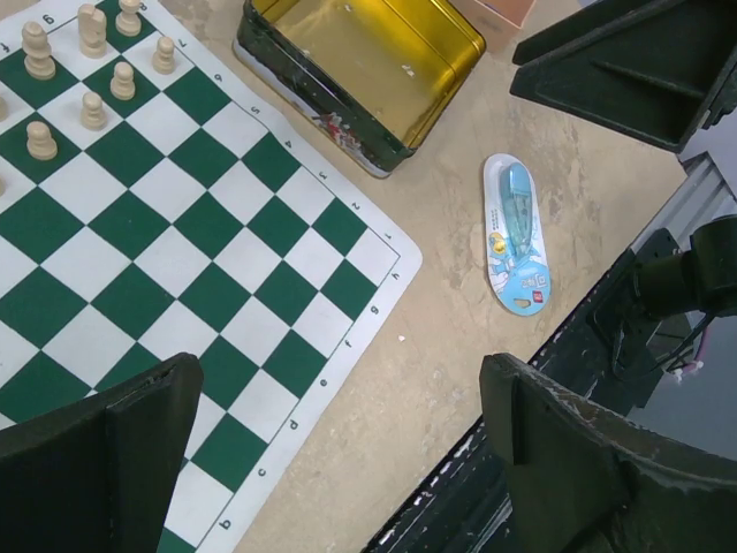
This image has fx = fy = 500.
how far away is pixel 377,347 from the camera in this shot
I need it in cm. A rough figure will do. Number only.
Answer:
40
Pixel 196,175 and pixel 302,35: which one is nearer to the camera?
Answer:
pixel 196,175
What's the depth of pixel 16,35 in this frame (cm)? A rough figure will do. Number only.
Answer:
33
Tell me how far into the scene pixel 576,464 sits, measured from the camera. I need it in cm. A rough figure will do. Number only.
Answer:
8
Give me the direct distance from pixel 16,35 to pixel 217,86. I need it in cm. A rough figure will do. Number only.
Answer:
13
